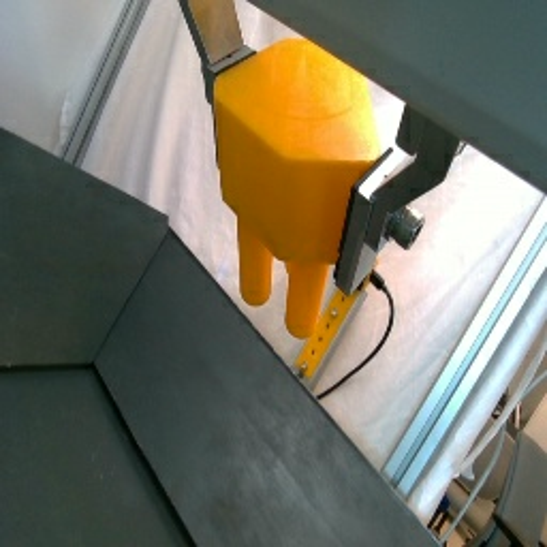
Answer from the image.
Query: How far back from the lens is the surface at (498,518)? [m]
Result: 1.434
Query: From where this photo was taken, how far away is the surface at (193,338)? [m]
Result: 0.496
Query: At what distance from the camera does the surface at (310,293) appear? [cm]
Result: 16.8
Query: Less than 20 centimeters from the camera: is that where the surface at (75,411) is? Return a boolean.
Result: False
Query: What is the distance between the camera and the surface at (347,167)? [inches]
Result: 4.4
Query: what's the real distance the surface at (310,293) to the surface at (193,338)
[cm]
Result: 35.9
